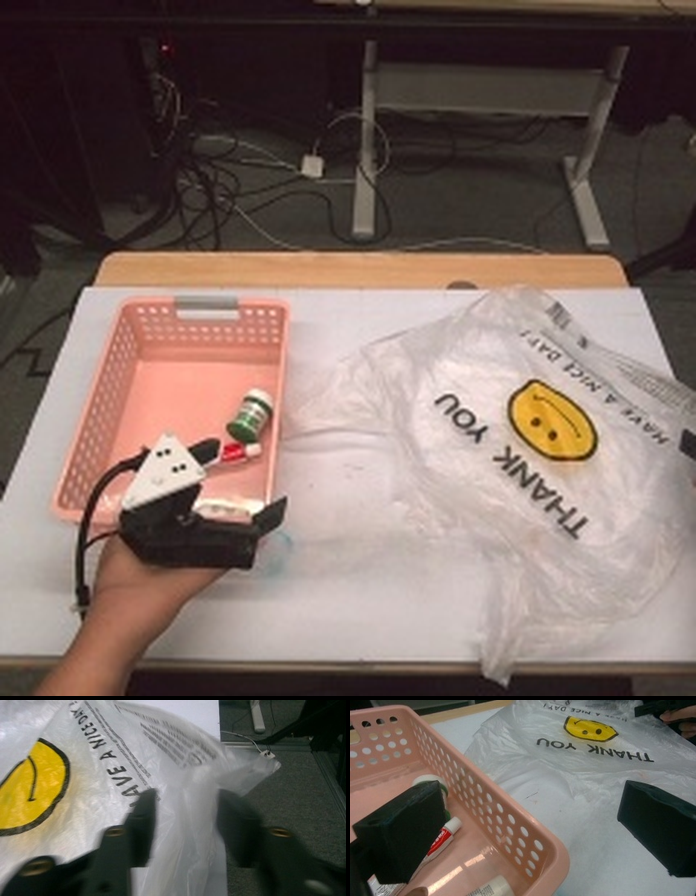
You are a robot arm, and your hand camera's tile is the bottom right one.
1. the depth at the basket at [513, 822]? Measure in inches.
Roughly 5.6 inches
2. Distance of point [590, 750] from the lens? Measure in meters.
Roughly 0.349 meters
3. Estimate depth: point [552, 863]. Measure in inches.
Roughly 4.2 inches
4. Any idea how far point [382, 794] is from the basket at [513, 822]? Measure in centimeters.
Roughly 20.2 centimeters
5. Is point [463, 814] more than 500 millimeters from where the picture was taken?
Nope
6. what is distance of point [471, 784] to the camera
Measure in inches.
Roughly 6.8 inches
